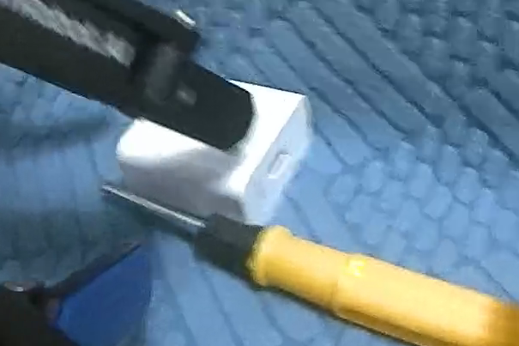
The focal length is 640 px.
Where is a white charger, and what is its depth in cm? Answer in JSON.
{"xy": [242, 183], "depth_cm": 17.8}
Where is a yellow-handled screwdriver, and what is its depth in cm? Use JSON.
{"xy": [437, 315], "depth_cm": 15.2}
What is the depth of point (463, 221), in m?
0.196
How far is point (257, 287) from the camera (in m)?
0.177
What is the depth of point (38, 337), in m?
0.073
